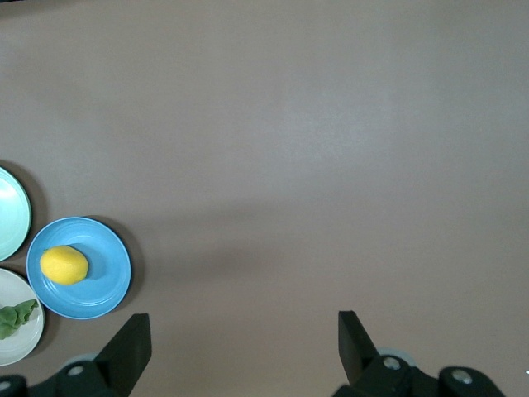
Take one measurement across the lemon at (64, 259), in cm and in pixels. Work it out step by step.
Real span ~ 6.7 cm
Edge pixels: (64, 246), (64, 284)
Apparent span = 284 - 246 = 38 px
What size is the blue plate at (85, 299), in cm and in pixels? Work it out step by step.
Real span ~ 18.9 cm
Edge pixels: (26, 267), (130, 267)
Apparent span = 130 - 26 = 104 px
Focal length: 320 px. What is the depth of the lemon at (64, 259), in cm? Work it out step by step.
Distance from the camera = focal length * real span / apparent span = 320 * 6.7 / 38 = 56.4 cm
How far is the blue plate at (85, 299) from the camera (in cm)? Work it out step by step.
Distance from the camera = focal length * real span / apparent span = 320 * 18.9 / 104 = 58.2 cm
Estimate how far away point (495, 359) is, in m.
0.615
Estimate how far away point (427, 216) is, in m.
0.591
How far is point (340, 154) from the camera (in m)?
0.583
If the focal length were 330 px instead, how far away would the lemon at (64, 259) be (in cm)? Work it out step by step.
Distance from the camera = focal length * real span / apparent span = 330 * 6.7 / 38 = 58.2 cm
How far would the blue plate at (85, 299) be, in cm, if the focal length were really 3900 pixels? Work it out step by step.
Distance from the camera = focal length * real span / apparent span = 3900 * 18.9 / 104 = 708.8 cm
